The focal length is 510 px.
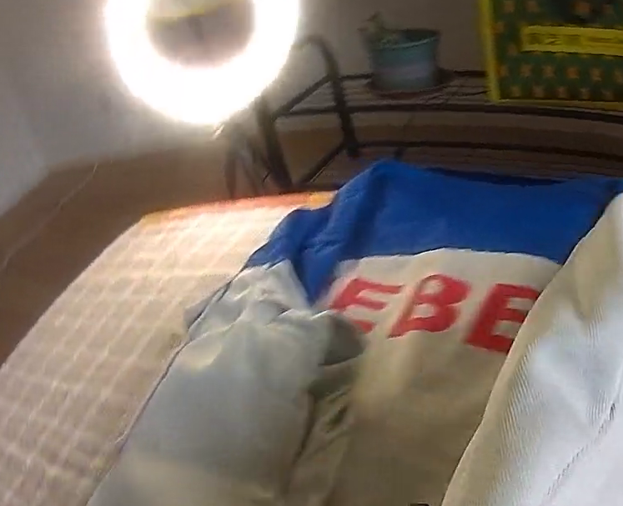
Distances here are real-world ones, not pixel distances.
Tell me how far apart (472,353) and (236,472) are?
15.0 cm

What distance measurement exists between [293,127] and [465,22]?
2.331ft

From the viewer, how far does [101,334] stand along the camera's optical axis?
1.639 feet

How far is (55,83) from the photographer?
7.191ft

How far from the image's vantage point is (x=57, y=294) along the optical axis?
1371 mm

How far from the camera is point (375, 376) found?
0.29 m

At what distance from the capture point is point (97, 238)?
1552mm

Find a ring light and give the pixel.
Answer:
(203, 21)

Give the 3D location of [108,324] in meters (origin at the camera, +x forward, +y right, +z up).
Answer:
(0.510, -0.216, -0.063)

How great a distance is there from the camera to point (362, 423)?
26.7 centimetres

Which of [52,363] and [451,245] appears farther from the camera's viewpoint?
[52,363]

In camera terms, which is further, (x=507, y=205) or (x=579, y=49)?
(x=579, y=49)

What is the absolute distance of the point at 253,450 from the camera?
26.5 cm

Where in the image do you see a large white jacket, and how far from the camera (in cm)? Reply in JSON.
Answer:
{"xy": [232, 438], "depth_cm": 27.2}

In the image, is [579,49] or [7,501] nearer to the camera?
[7,501]

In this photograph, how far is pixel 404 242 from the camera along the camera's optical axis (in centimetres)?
40.9

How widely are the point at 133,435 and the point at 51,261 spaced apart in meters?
1.51

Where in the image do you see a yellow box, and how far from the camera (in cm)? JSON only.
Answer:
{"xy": [578, 33], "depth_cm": 75.0}

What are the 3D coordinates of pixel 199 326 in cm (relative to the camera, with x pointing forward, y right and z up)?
(34.0, -7.6, -4.6)

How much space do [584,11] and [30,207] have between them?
2329 millimetres
